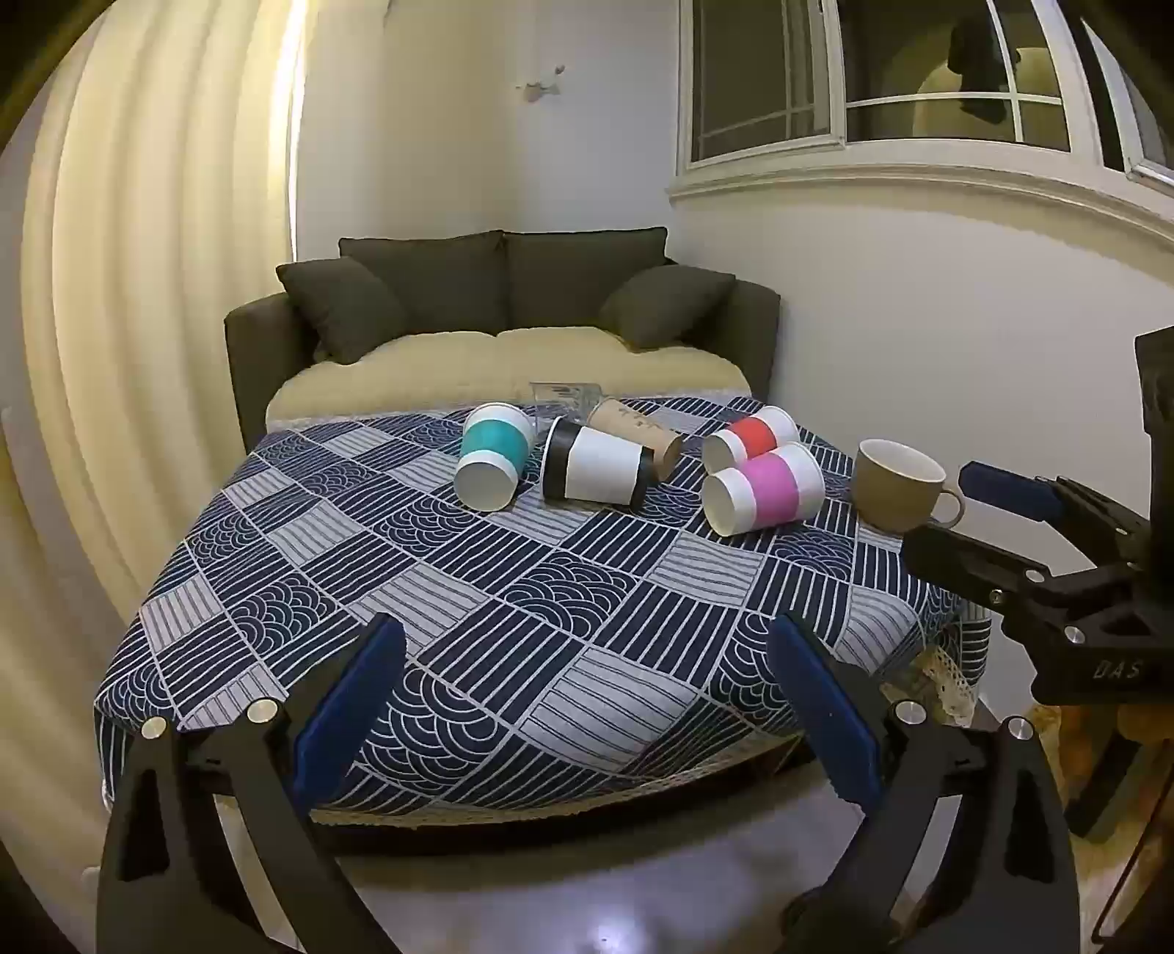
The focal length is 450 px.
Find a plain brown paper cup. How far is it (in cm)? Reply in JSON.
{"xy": [640, 433], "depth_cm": 43.7}
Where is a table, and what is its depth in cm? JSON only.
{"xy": [514, 646], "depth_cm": 25.8}
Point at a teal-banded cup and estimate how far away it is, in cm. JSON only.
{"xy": [494, 457], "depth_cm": 37.3}
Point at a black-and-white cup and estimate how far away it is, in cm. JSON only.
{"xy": [596, 464], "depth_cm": 38.3}
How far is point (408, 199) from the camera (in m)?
1.20
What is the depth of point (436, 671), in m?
0.24
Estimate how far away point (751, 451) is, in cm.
42.9
